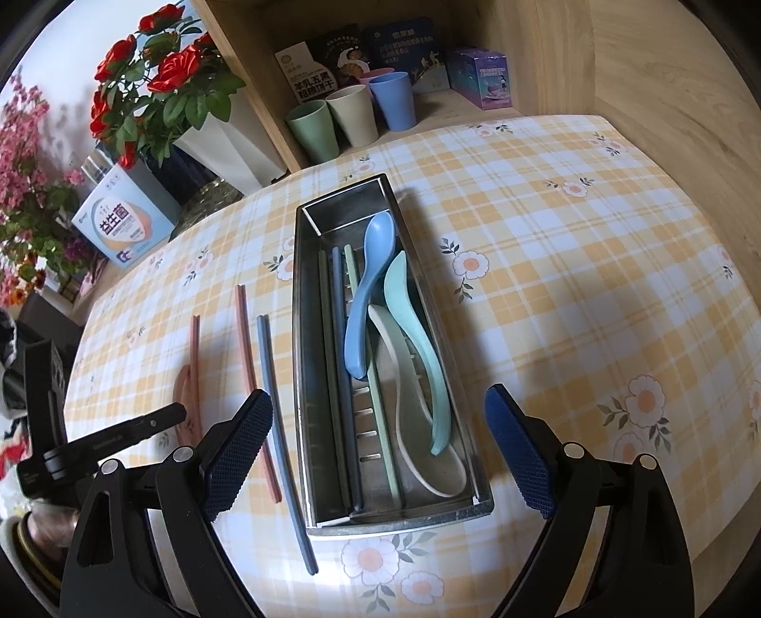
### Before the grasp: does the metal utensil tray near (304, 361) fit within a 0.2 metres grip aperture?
Yes.

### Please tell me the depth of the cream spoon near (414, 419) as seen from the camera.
Estimated at 16.4 centimetres.

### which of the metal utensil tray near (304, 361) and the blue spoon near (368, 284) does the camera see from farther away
That's the blue spoon.

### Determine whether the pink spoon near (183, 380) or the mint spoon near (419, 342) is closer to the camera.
That would be the mint spoon.

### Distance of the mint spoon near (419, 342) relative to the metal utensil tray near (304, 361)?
Estimated: 7.5 centimetres.

